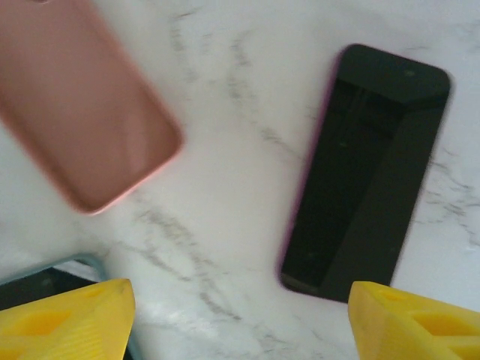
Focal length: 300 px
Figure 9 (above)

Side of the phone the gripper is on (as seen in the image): left
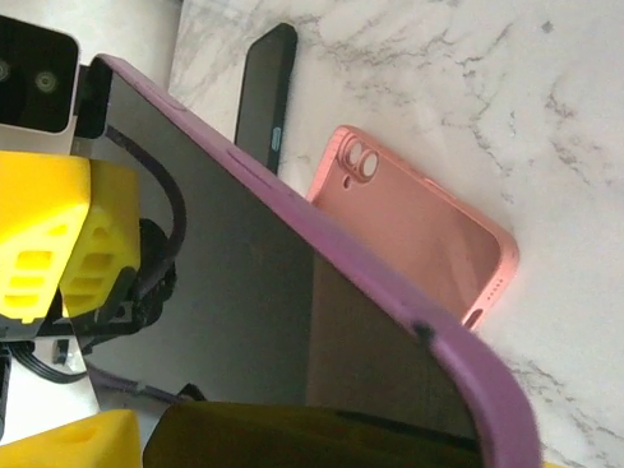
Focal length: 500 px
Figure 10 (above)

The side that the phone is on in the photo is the right.
